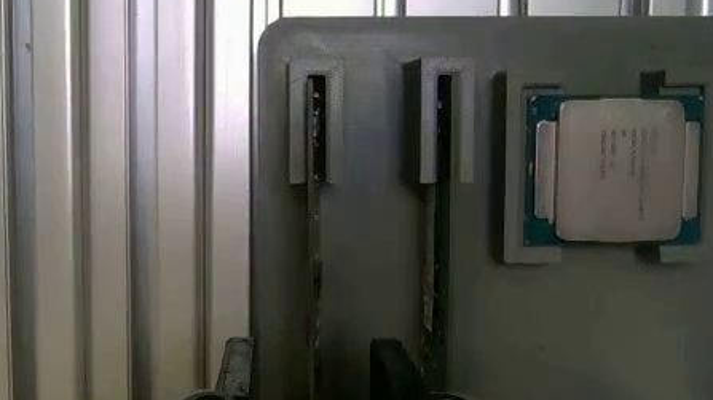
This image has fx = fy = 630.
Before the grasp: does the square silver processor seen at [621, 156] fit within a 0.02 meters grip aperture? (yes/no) no
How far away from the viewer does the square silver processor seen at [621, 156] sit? Maybe 18.3 centimeters.
